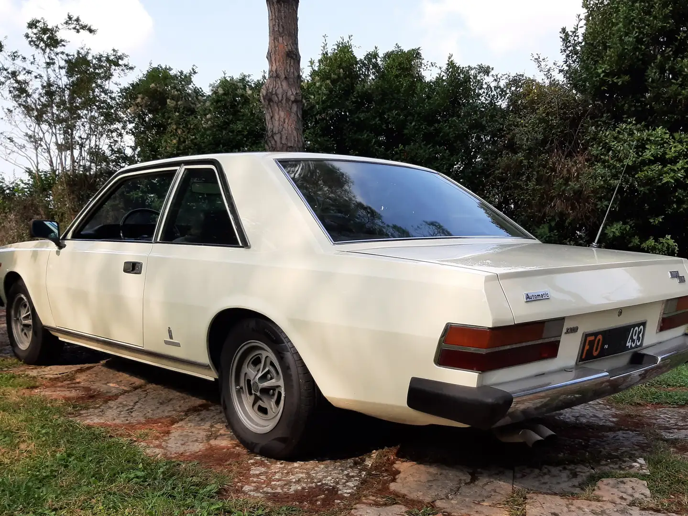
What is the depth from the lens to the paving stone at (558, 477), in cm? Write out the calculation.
Edges: (513, 476), (593, 472)
Physical span parallel to the image plane ≈ 36.9 cm
Span in pixels = √((593 − 513)² + (476 − 472)²) = 80 px
Focal length ≈ 620 px
Distance = focal length × physical span / span in pixels = 620 × 36.9 / 80 = 286.0 cm
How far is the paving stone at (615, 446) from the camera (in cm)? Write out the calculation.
Edges: (589, 446), (649, 443)
Physical span parallel to the image plane ≈ 32.7 cm
Span in pixels = √((649 − 589)² + (446 − 443)²) = 60 px
Distance = focal length × physical span / span in pixels = 620 × 32.7 / 60 = 337.9 cm
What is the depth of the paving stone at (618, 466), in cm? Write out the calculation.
Edges: (595, 467), (647, 466)
Physical span parallel to the image plane ≈ 25.4 cm
Span in pixels = √((647 − 595)² + (467 − 466)²) = 52 px
Distance = focal length × physical span / span in pixels = 620 × 25.4 / 52 = 302.8 cm
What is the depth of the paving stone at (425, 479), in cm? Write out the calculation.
Edges: (395, 467), (470, 476)
Physical span parallel to the image plane ≈ 34.8 cm
Span in pixels = √((470 − 395)² + (476 − 467)²) = 76 px
Distance = focal length × physical span / span in pixels = 620 × 34.8 / 76 = 283.9 cm
